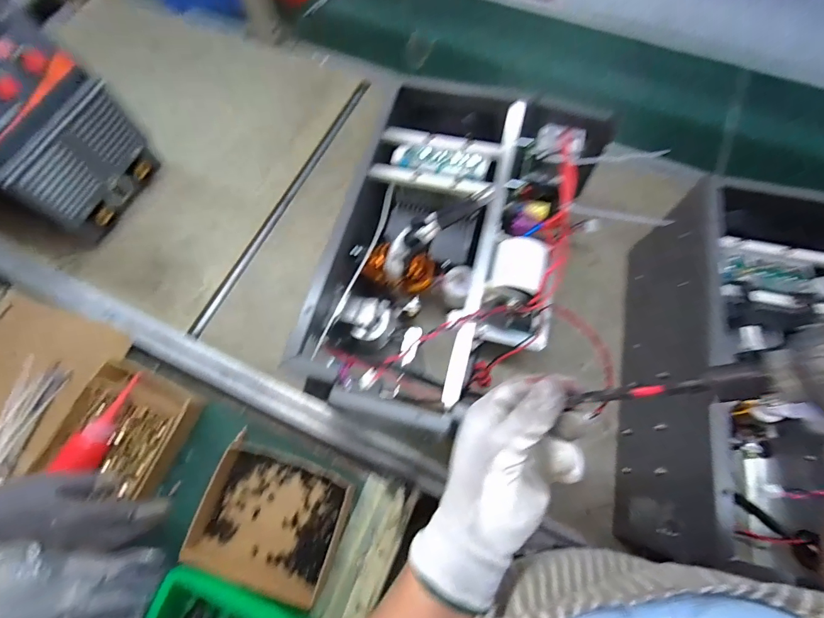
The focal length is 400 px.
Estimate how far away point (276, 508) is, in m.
0.473
